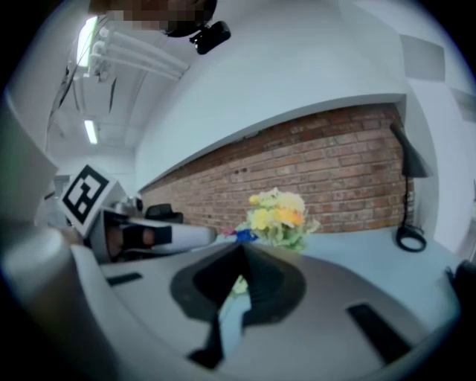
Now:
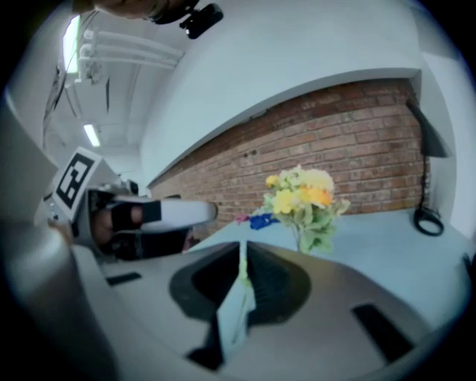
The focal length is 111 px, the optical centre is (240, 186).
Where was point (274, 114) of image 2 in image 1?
[265, 136]
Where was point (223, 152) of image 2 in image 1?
[216, 167]
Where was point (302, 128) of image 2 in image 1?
[289, 150]
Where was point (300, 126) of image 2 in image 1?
[288, 148]
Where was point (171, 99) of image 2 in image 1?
[172, 110]
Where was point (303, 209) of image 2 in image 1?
[276, 227]
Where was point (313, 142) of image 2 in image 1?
[299, 164]
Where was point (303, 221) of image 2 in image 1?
[276, 237]
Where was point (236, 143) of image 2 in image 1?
[229, 160]
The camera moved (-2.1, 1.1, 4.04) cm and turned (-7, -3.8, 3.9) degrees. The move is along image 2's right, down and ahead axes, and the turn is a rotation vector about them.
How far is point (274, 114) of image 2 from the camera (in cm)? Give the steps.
Same point in image 1: (265, 136)
Lens distortion: too large to triangulate
Estimated depth ≈ 59.1 cm
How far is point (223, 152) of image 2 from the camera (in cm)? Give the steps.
Same point in image 1: (216, 167)
Lens distortion: small
With the camera's turn undone = (216, 167) rotated by (7, 3.8, -3.9) degrees = (221, 154)
Shift in x = 221 - 223 = -2 px, too small to triangulate
Estimated depth ≈ 89.7 cm
